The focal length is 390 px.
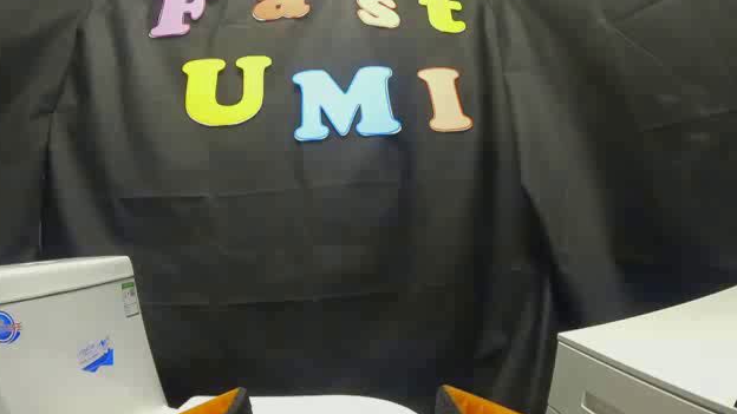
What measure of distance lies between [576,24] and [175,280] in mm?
1499

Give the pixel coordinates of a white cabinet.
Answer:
[697, 372]

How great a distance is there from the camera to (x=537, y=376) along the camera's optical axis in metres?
0.95

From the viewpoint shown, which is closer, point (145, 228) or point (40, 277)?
point (40, 277)

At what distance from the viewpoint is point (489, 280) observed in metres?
1.19

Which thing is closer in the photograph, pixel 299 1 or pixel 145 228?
pixel 145 228

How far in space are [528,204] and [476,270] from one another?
0.29m

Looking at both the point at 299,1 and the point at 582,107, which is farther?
the point at 299,1

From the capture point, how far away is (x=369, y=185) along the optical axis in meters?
1.19

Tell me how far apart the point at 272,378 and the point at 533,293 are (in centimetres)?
83.4

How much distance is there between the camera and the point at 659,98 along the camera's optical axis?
0.70 meters

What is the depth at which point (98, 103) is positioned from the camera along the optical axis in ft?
3.45

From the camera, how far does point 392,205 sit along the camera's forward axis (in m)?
1.19

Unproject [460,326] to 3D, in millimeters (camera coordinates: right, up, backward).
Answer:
(293, -428, -1147)

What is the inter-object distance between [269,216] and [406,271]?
455mm

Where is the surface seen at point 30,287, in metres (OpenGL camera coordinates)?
(-0.388, -0.097, -0.308)

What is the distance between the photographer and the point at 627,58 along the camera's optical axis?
30.54 inches

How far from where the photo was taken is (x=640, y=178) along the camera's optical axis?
747 millimetres
